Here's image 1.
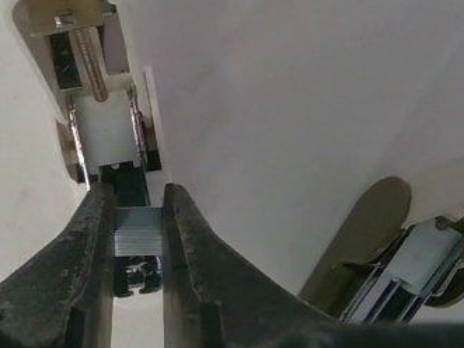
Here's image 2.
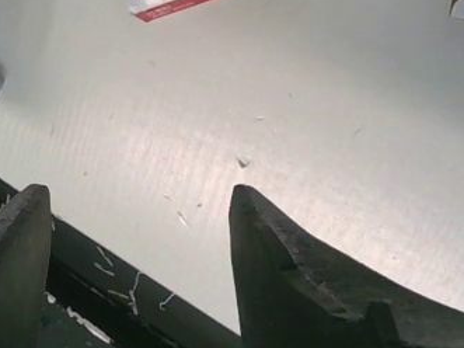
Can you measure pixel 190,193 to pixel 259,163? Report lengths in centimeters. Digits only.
3.5
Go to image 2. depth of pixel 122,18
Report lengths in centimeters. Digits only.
25.0
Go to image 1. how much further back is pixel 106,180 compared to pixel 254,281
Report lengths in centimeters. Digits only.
5.8
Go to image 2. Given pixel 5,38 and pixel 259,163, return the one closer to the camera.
pixel 259,163
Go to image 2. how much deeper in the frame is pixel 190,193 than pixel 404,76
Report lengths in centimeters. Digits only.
4.3
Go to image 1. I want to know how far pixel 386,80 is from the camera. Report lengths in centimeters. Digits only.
17.7
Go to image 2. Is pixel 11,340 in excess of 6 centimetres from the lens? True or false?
True.
